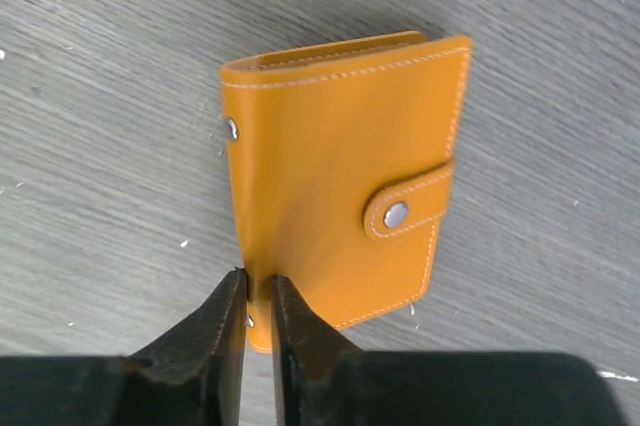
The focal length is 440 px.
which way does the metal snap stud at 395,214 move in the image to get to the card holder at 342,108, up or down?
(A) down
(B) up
B
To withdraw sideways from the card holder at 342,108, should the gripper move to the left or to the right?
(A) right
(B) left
B
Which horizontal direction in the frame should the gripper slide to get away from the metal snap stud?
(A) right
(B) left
B
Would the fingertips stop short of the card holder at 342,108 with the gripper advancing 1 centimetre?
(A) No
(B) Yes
B
